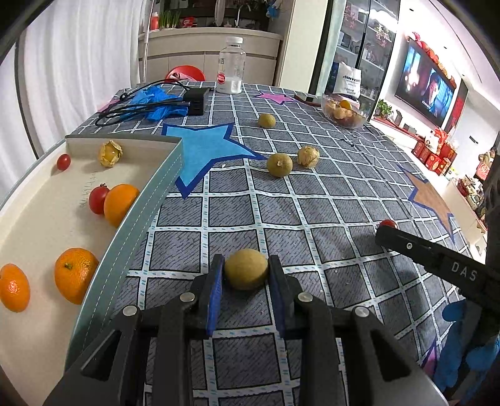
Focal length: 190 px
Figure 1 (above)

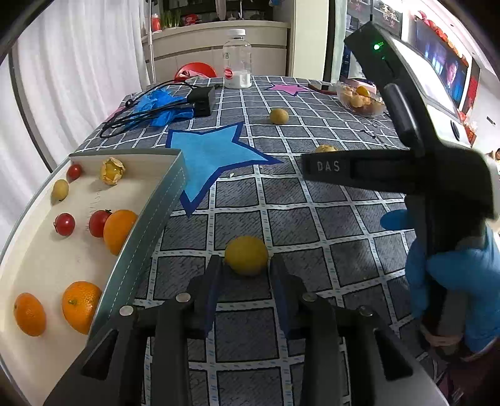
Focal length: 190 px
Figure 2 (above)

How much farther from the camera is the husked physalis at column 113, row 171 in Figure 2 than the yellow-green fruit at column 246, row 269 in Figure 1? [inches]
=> 2.5 inches
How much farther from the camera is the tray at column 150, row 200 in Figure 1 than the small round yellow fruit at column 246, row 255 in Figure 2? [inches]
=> 0.9 inches
